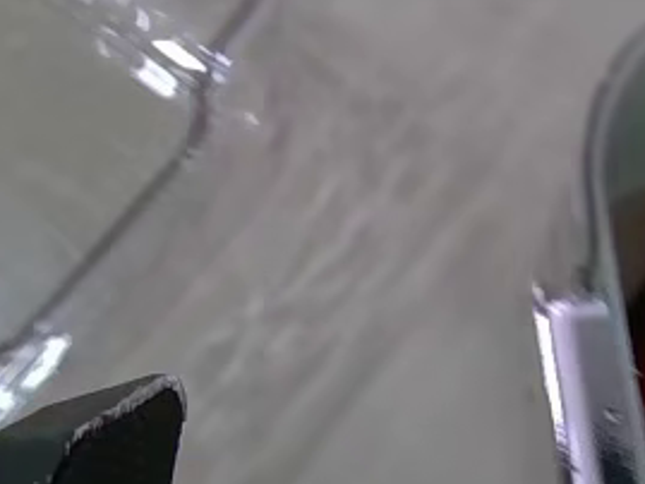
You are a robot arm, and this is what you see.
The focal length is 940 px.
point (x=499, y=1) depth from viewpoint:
24.1 cm
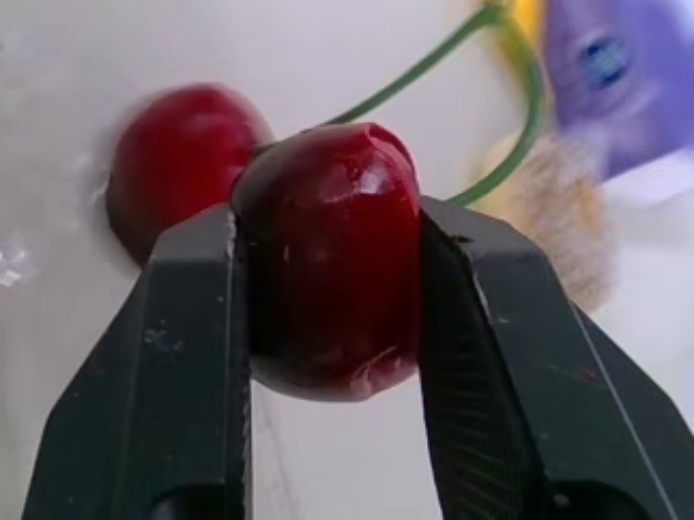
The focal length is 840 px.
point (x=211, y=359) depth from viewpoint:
6.7 cm
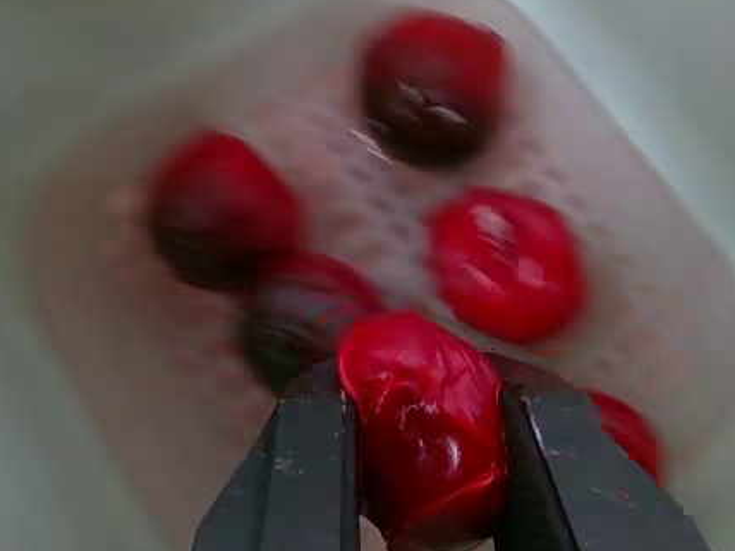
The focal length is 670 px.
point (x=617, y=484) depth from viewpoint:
6.3 cm
